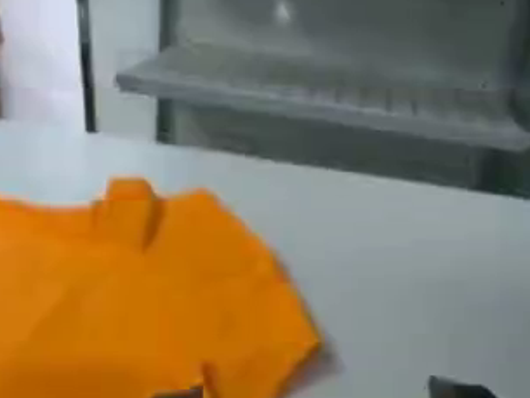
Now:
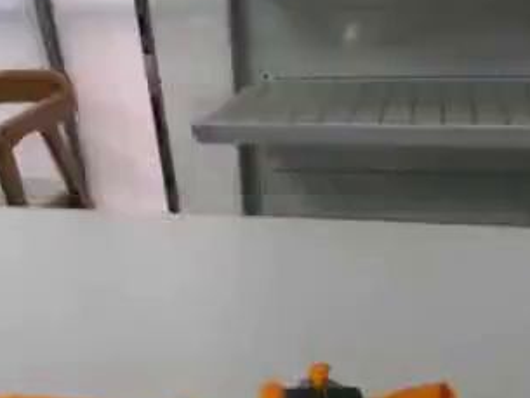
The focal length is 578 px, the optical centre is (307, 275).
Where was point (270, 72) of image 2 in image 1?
[193, 36]
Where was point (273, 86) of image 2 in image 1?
[195, 49]
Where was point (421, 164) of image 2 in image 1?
[319, 140]
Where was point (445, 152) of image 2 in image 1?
[340, 132]
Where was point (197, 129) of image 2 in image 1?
[120, 78]
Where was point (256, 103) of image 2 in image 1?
[178, 62]
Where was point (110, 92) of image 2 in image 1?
[34, 33]
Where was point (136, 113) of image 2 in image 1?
[58, 57]
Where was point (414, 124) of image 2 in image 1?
[311, 100]
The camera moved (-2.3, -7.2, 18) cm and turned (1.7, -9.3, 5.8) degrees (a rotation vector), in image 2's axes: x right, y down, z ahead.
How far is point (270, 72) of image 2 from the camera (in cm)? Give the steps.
Same point in image 1: (193, 36)
Lens distortion: small
Without the rotation = (193, 36) rotated by (-1.7, 9.3, -5.8) degrees = (267, 68)
Parallax in y = 68 - 72 = -4 px, too small to triangulate
Estimated depth ~ 140.8 cm
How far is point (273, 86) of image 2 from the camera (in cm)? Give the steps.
Same point in image 1: (195, 49)
Lens distortion: small
Without the rotation = (195, 49) rotated by (-1.7, 9.3, -5.8) degrees = (270, 80)
Parallax in y = 80 - 86 = -6 px, too small to triangulate
Estimated depth ~ 136.5 cm
